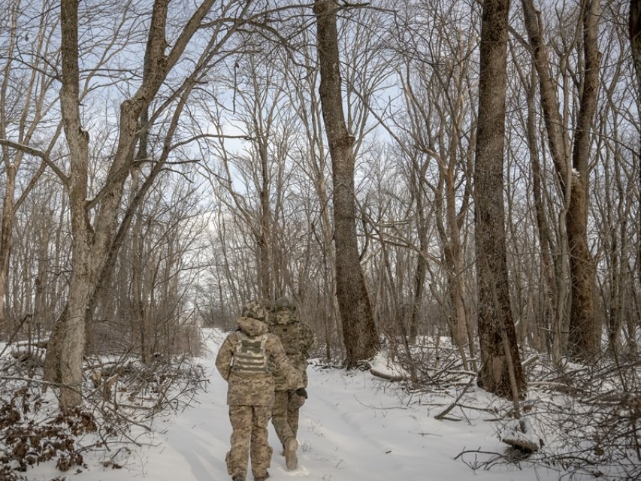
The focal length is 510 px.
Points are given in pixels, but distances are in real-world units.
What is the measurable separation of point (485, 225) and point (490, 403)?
2.46 m

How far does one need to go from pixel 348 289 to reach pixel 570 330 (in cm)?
474

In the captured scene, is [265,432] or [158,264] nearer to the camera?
[265,432]

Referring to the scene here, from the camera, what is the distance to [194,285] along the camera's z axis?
29848 millimetres

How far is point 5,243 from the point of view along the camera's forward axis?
1711 centimetres

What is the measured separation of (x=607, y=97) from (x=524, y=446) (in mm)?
9697

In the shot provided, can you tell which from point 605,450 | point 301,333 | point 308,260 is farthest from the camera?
point 308,260

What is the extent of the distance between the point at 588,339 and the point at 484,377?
4373 millimetres

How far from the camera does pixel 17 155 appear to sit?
17258 mm

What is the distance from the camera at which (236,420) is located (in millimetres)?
5053

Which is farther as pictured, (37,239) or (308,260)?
(37,239)

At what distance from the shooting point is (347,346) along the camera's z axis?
41.9 ft

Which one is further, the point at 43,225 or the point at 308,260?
the point at 43,225

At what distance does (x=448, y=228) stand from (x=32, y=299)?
3004cm

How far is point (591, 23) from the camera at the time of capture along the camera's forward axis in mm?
11669

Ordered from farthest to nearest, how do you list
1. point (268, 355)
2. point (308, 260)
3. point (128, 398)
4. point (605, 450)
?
point (308, 260) > point (128, 398) > point (268, 355) > point (605, 450)

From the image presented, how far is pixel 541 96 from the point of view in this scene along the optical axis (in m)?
11.4

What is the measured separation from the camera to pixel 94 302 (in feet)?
28.7

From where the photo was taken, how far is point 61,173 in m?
6.11

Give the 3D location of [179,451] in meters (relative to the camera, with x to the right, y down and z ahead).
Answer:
(-1.69, 2.52, 6.00)

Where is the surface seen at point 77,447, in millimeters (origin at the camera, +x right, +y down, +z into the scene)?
(-2745, 2341, 5571)

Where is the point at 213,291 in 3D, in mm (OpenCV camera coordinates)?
(-11754, 5561, 55287)

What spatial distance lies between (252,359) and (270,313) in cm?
108
